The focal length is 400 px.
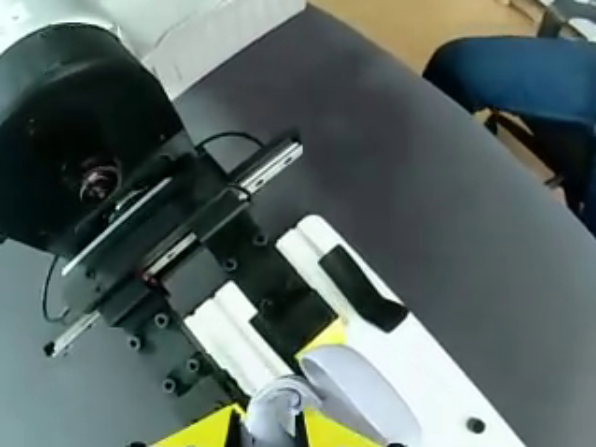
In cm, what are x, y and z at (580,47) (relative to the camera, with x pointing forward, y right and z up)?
(60.7, 58.2, 38.5)

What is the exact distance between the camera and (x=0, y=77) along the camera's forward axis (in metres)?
0.076

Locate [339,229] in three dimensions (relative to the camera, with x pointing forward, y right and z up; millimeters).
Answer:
(303, 31, -4)

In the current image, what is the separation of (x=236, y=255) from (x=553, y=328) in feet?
0.887

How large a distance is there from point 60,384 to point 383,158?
0.333 meters

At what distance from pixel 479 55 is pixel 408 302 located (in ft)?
2.025

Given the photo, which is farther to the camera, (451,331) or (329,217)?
(329,217)

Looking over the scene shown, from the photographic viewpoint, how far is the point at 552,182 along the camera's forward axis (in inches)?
37.82

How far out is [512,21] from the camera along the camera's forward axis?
1.382 meters

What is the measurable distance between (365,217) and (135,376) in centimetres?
21.7

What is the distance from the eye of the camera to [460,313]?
274 millimetres

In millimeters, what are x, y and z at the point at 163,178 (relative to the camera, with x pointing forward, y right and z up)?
(139, -49, 17)

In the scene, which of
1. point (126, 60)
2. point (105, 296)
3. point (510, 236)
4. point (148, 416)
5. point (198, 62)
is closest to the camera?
point (126, 60)

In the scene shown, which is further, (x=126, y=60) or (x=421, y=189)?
(x=421, y=189)

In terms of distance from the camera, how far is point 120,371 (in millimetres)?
271

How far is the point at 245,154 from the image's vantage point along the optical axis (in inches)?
13.05

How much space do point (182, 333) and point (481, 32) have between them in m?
1.673

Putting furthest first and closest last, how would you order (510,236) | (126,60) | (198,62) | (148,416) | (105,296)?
(198,62), (510,236), (148,416), (105,296), (126,60)

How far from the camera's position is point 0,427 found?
25.4 centimetres

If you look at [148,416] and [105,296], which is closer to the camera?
[105,296]

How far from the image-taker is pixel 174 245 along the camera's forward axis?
13.9cm

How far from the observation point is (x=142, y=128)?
112 mm

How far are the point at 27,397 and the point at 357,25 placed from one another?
1512 millimetres
